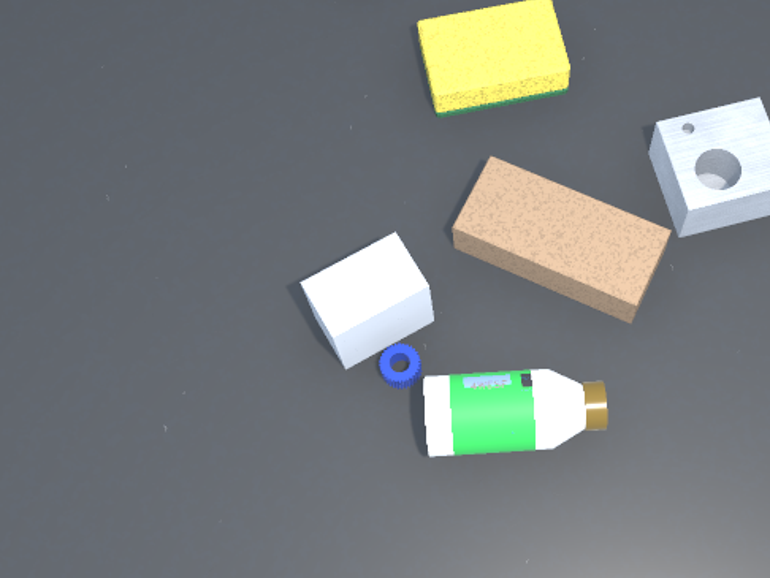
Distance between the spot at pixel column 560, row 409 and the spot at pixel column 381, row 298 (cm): 12.5 centimeters
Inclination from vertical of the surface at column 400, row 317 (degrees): 0 degrees
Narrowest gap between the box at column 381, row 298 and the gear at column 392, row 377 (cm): 0.5 centimeters
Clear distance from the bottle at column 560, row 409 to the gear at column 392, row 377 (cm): 1.0 centimeters
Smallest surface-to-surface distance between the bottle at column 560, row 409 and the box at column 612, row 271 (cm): 5.2 centimeters
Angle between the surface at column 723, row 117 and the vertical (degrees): 90 degrees
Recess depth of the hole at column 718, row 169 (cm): 3.3 centimeters
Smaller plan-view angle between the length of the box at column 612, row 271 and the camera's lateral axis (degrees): 27 degrees
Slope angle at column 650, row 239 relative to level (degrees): 0 degrees
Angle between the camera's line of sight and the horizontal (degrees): 66 degrees
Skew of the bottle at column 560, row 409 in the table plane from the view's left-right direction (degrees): 2 degrees
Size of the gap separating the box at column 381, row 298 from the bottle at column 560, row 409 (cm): 3.9 centimeters
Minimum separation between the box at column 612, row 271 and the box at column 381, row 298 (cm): 3.7 centimeters
